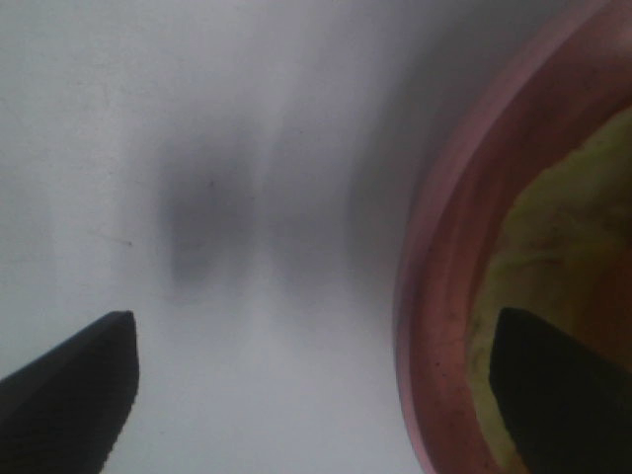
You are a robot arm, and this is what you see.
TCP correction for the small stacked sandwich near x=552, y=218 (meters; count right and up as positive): +0.065, +0.023
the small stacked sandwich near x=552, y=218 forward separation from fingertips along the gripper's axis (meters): 0.024
